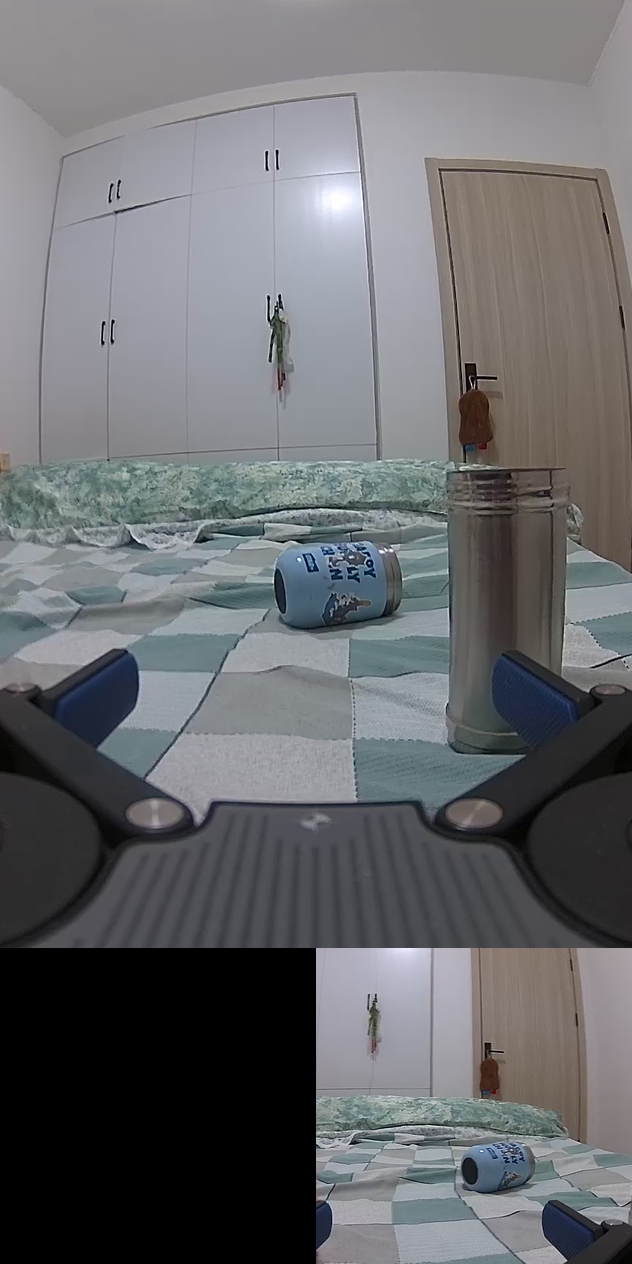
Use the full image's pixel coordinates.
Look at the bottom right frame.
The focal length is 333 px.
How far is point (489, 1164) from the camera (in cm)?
52.1
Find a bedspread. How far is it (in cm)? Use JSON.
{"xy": [431, 1216], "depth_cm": 40.4}
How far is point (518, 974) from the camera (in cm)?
235.9
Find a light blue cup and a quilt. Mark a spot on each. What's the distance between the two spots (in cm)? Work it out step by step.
Light blue cup: pixel (498, 1167), depth ≈ 52.3 cm
Quilt: pixel (351, 1112), depth ≈ 118.5 cm
Difference across the image ≈ 42.8 cm
Depth difference = 118.5 − 52.3 = 66.2 cm
Distance = √(difference across the image² + depth difference²) = √(42.8² + 66.2²) = 78.8 cm
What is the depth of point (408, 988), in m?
2.295
